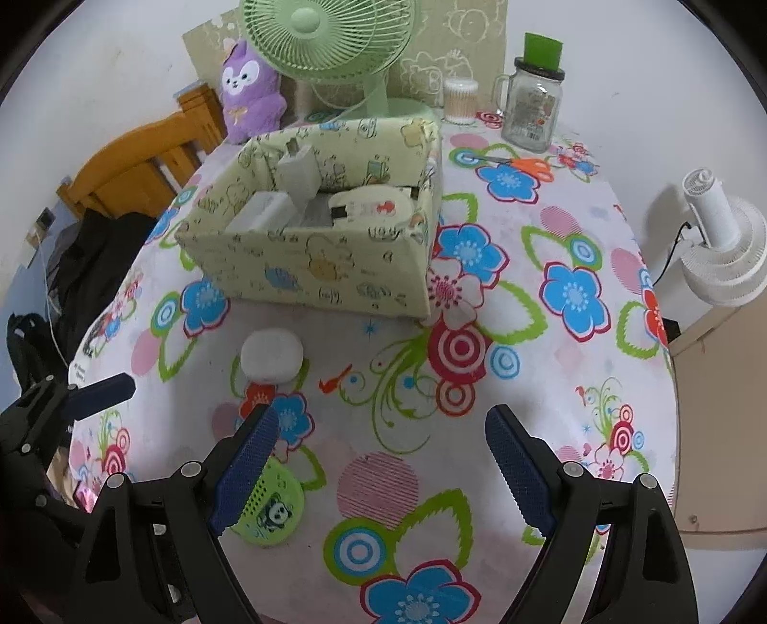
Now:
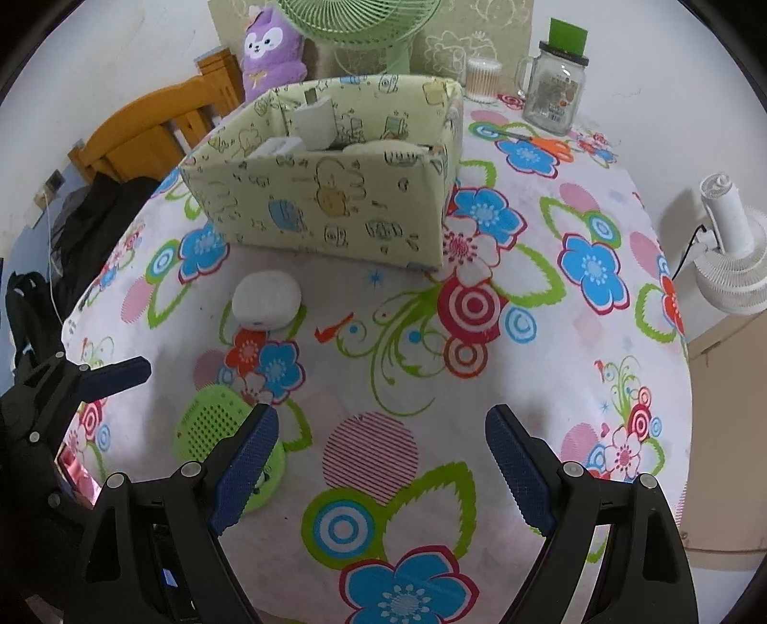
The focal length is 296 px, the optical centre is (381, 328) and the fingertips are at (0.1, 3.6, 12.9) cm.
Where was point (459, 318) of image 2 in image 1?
[447, 361]
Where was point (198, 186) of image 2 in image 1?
[195, 253]
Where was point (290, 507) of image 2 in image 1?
[312, 537]
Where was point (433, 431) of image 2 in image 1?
[430, 465]
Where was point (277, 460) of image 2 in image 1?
[297, 497]
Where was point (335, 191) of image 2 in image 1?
[326, 262]
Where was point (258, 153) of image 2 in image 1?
[248, 220]
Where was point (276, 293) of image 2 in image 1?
[280, 351]
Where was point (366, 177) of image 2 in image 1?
[354, 251]
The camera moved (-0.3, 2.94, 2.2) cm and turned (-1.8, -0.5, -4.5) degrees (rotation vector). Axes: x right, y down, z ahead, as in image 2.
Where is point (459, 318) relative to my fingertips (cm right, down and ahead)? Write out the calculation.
Match in image 1: (447, 361)
Lens distortion: small
With the camera's turn undone = (447, 361) rotated by (1.8, 0.5, 4.5) degrees = (447, 357)
Shift in y = 357 − 318 = 39 px
Pixels from centre = 357 − 328 = 29 px
Depth = (focal length × move down − pixels from centre × move ahead) / shift = (296 × 2.94 − 29 × 2.2) / 39 = (870.24 − 63.8) / 39 = 806.44 / 39 = 20.7 cm
Right of the camera = (x − centre x) × depth / focal length = (459 − 381) × 20.7 / 296 = 5.5 cm
Down from the camera = (y − centre y) × depth / focal length = (318 − 328) × 20.7 / 296 = -0.7 cm
From the fingertips = (right, down, depth) − fingertips = (5.5, -0.7, 20.7) − (0.1, 3.6, 12.9) = (5.4, -4.3, 7.8) cm
Would the fingertips close on that exact spot? no
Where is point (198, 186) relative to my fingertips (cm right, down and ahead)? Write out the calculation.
Match in image 1: (195, 253)
Lens distortion: too large to triangulate
Estimated depth ≈ 17.6 cm
Right of the camera ≈ -14.0 cm
Down from the camera ≈ -10.9 cm
From the fingertips = (right, down, depth) − fingertips = (-14.0, -10.9, 17.6) − (0.1, 3.6, 12.9) = (-14.1, -14.5, 4.7) cm
Would the fingertips close on that exact spot? no
